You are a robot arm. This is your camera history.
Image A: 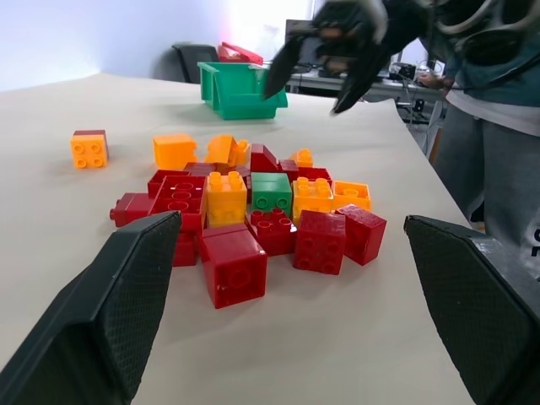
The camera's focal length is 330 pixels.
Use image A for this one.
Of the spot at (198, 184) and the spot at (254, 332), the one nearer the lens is the spot at (254, 332).
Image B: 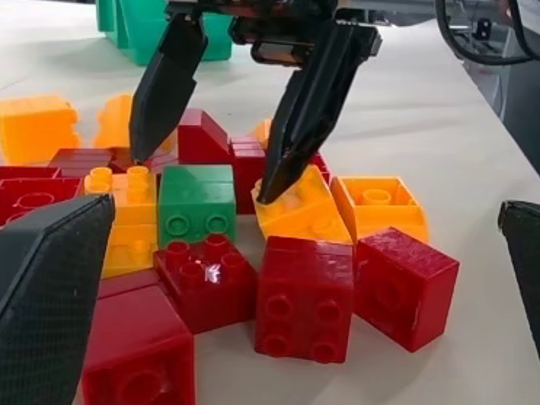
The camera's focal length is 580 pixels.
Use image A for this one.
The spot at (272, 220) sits 22.8 cm from the camera.
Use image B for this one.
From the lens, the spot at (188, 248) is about 20.3 cm away.
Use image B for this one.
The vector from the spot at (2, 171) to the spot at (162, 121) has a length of 7.3 cm.
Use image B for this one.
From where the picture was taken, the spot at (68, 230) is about 8.1 cm away.
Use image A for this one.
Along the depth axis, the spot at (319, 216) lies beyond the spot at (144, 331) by 14.0 cm.
